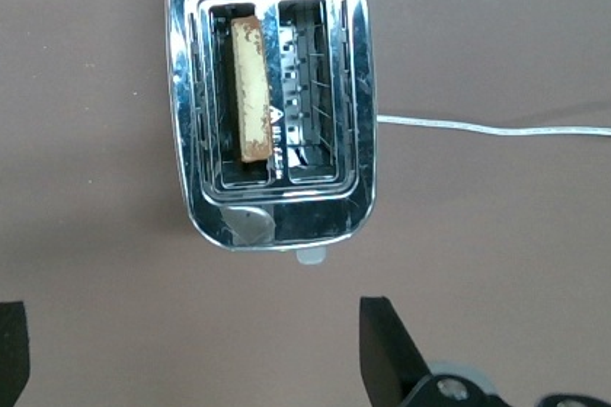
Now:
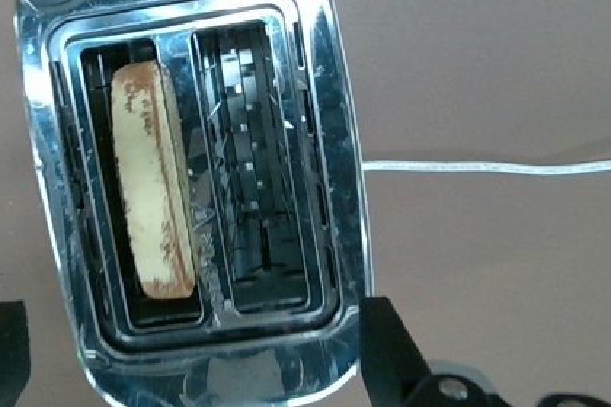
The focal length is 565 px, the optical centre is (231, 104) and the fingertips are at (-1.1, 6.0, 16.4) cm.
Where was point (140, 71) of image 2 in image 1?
[251, 19]
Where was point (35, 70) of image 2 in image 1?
[179, 17]
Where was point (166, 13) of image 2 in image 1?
out of view
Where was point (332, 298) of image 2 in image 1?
[351, 175]
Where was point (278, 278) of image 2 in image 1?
[314, 168]
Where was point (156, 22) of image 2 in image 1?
out of view
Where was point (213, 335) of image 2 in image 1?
[274, 192]
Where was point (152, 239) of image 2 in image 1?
[256, 114]
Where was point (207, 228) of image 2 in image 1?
[276, 125]
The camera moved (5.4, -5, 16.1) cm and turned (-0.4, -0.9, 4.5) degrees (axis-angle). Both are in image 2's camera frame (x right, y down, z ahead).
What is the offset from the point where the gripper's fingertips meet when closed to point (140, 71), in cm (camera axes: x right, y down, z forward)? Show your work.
Match in image 1: (251, 19)
Lens distortion: small
Without the rotation = (251, 19) rotated by (0.4, 0.9, -4.5) degrees = (253, 13)
Disparity in x = 253 − 140 = 113 px
Pixels from centre = 253 − 231 = 22 px
Depth = (focal length × move right − pixels from centre × move ahead) ÷ disparity = (565 × 5.4 − 22 × 16.1) ÷ 113 = (3051 − 354.2) ÷ 113 = 2696.8 ÷ 113 = 23.9 cm
Right of the camera = (x − centre x) × depth ÷ focal length = (140 − 231) × 23.9 ÷ 565 = -3.8 cm
Down from the camera = (y − centre y) × depth ÷ focal length = (71 − 104) × 23.9 ÷ 565 = -1.4 cm
Offset = (right, down, depth) − fingertips = (-3.8, -1.4, 23.9) − (-1.1, 6.0, 16.4) = (-2.7, -7.4, 7.5) cm
Would closing now pinch that exact spot? no
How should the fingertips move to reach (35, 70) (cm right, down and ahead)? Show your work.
Match in image 1: (179, 17)
Lens distortion: small
Without the rotation = (179, 17) rotated by (0.4, 0.9, -4.5) degrees = (181, 17)
Disparity in x = 181 − 35 = 146 px
Pixels from centre = 181 − 231 = -50 px
Depth = (focal length × move right − pixels from centre × move ahead) ÷ disparity = (565 × 5.4 − (-50) × 16.1) ÷ 146 = (3051 − (-805)) ÷ 146 = 3856 ÷ 146 = 26.4 cm
Right of the camera = (x − centre x) × depth ÷ focal length = (35 − 231) × 26.4 ÷ 565 = -9.2 cm
Down from the camera = (y − centre y) × depth ÷ focal length = (70 − 104) × 26.4 ÷ 565 = -1.6 cm
Offset = (right, down, depth) − fingertips = (-9.2, -1.6, 26.4) − (-1.1, 6.0, 16.4) = (-8.1, -7.6, 10.0) cm
Would closing now pinch that exact spot? no
